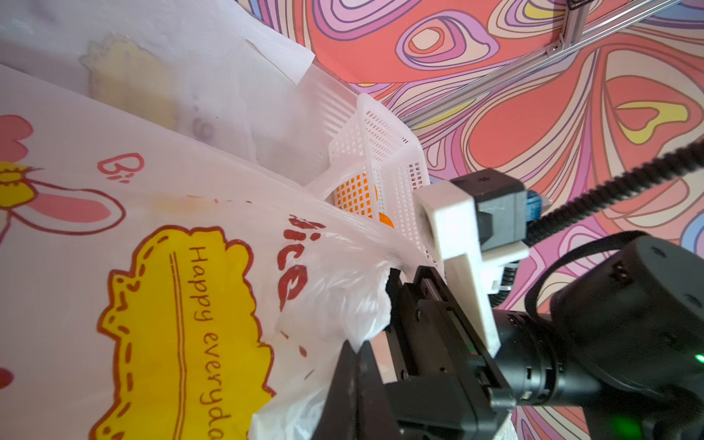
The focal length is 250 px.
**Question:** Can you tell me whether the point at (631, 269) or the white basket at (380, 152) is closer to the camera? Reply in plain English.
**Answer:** Of the white basket at (380, 152) and the point at (631, 269), the one nearer the lens is the point at (631, 269).

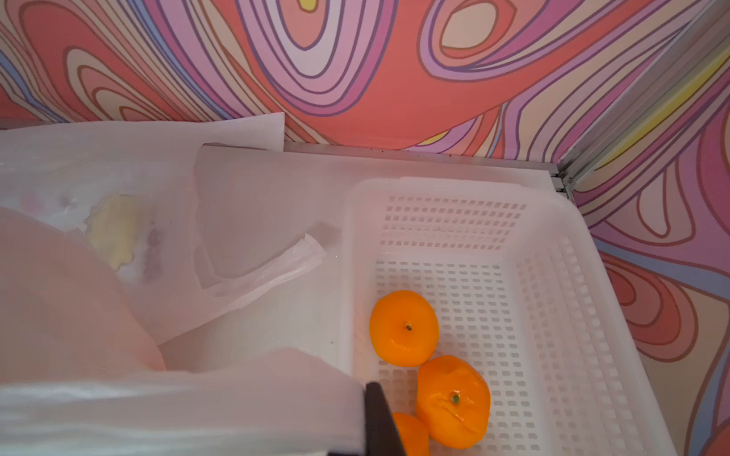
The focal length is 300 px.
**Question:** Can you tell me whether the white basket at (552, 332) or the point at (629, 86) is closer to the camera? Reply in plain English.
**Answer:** Of the point at (629, 86) and the white basket at (552, 332), the one nearer the lens is the white basket at (552, 332).

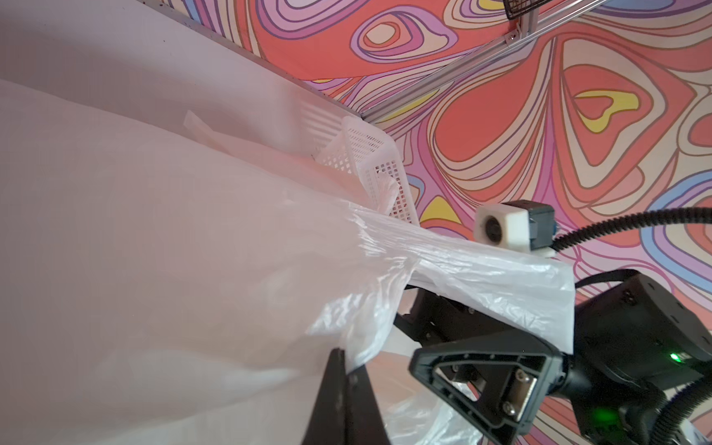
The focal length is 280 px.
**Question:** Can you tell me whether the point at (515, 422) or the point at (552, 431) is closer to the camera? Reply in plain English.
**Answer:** Of the point at (552, 431) and the point at (515, 422), the one nearer the lens is the point at (515, 422).

